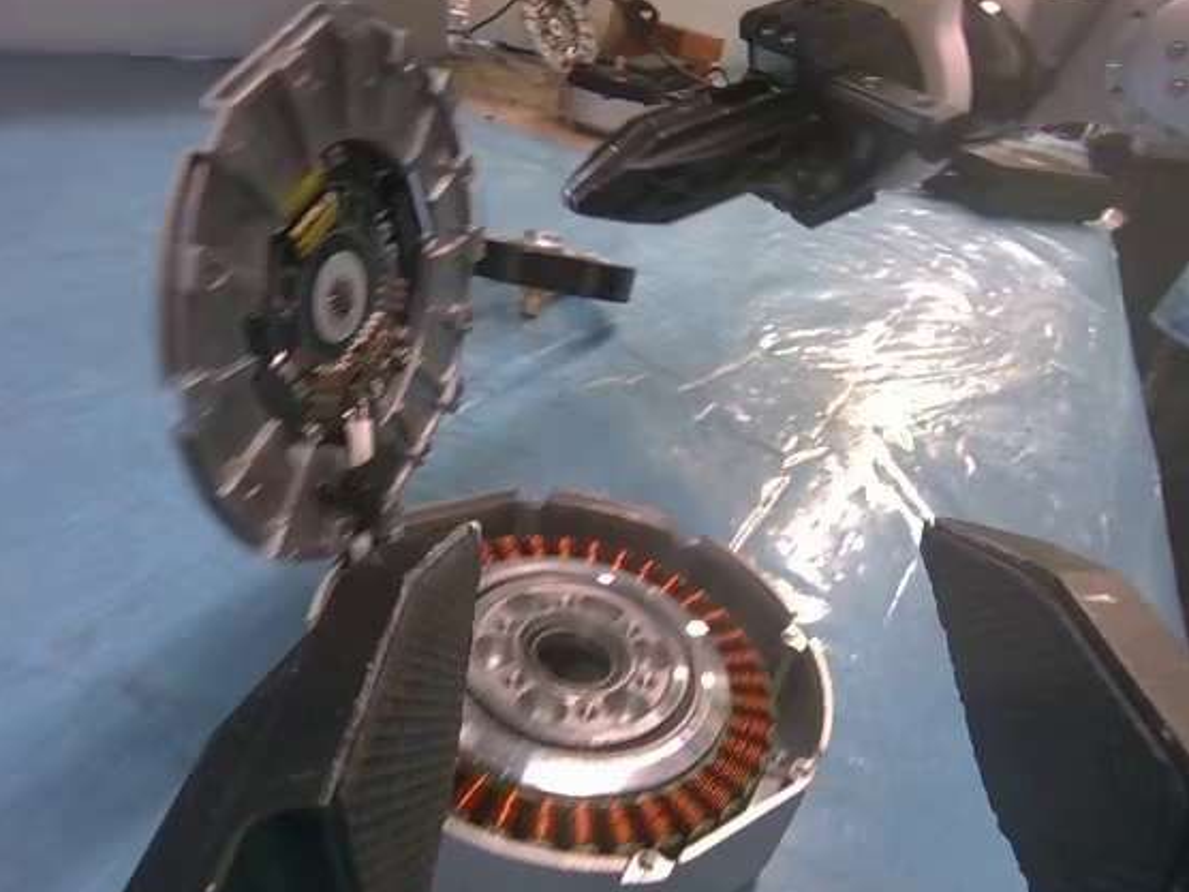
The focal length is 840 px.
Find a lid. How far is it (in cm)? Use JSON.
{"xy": [321, 240], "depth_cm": 13.7}
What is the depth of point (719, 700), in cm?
15.2
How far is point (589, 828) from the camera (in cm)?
12.5
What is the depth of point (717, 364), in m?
0.360
